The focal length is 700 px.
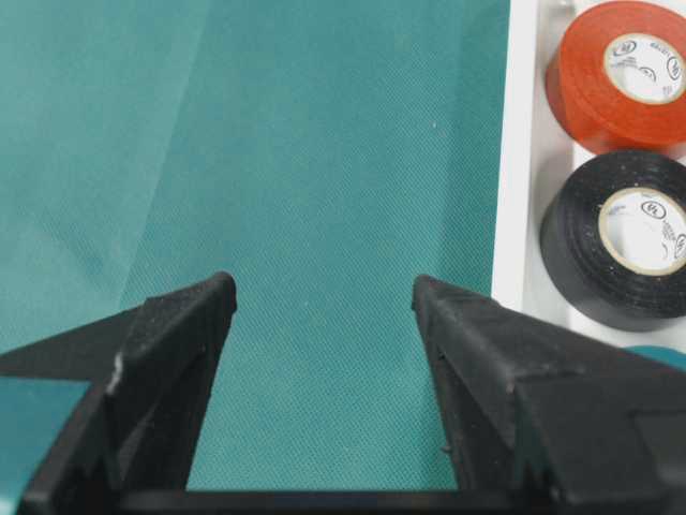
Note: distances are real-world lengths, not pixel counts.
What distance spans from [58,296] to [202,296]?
0.15m

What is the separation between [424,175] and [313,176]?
0.05 m

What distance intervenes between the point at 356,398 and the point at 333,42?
0.16 metres

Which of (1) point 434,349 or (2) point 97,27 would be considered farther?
(2) point 97,27

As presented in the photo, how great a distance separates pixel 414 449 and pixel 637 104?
16.6cm

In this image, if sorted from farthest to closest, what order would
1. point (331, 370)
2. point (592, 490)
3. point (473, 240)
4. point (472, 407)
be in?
point (473, 240) > point (331, 370) > point (472, 407) > point (592, 490)

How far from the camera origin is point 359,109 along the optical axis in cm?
30.0

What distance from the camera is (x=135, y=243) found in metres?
0.27

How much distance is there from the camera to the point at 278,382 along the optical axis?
25.6 cm

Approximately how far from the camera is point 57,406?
0.267 feet

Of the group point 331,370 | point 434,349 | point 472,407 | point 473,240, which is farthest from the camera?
point 473,240

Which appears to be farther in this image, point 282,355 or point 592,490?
point 282,355

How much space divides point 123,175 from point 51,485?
220mm

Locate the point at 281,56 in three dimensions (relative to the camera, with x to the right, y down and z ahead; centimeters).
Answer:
(-2.5, -9.3, 30.7)

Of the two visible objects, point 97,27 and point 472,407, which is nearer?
point 472,407

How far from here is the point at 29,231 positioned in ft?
0.88

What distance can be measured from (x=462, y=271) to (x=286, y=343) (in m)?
0.07

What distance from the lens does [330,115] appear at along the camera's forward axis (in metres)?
0.30

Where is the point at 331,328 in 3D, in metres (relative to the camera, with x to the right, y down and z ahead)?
(-0.003, 0.023, 0.264)

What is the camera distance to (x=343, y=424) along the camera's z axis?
0.25 m

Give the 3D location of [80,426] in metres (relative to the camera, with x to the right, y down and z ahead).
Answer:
(-0.030, 0.019, 0.082)

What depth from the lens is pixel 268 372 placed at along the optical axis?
25.7 cm

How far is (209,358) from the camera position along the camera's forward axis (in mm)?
143
